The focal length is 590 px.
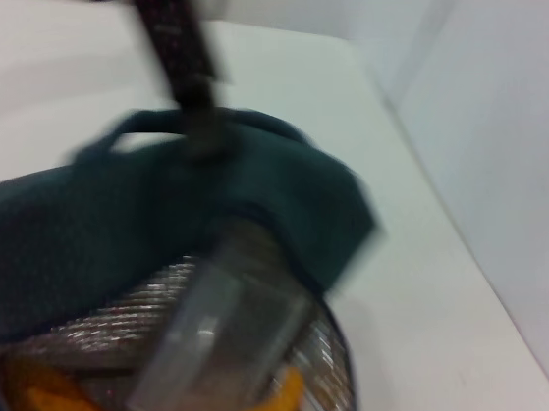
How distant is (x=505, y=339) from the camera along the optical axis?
52.4 cm

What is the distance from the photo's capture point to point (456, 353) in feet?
1.638

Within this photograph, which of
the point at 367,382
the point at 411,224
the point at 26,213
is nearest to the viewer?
the point at 26,213

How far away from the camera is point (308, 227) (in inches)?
11.79

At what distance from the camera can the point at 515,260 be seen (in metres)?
0.521

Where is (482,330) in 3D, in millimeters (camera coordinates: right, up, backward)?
(184, -110, -525)

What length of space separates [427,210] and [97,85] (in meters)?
0.364

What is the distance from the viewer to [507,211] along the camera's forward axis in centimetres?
52.7

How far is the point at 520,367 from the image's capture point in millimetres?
508

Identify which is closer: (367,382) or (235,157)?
(235,157)

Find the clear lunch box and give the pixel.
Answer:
(217, 340)

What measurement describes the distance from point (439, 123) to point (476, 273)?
0.157m

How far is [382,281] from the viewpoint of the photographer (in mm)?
531

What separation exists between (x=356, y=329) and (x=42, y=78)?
0.393 m

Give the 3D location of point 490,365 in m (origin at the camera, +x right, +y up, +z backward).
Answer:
(0.182, -0.135, -0.501)

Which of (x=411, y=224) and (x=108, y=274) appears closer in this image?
(x=108, y=274)

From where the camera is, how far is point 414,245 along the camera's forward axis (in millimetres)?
574

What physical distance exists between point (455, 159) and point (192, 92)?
371 millimetres
